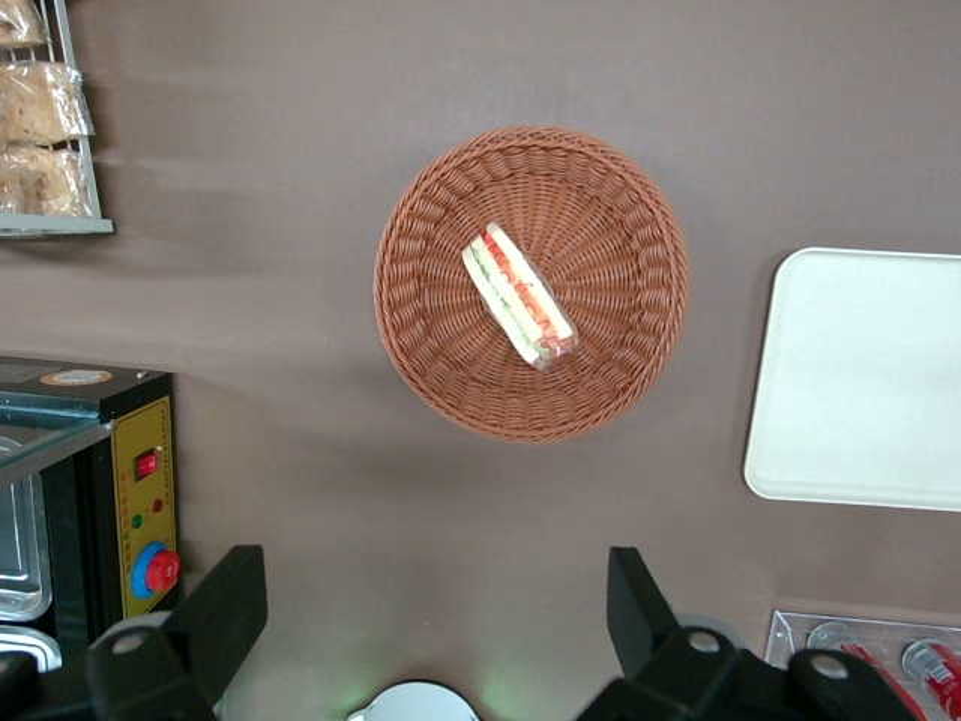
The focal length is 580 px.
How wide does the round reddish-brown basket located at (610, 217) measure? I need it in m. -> 0.293 metres
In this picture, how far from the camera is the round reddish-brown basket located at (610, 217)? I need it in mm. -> 567 millimetres
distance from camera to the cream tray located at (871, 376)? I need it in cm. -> 59.7 centimetres
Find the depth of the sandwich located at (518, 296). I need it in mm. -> 505 millimetres
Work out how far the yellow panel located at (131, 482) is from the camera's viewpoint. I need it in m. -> 0.575 metres
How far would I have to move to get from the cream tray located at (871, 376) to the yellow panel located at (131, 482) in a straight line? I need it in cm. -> 75.8 centimetres
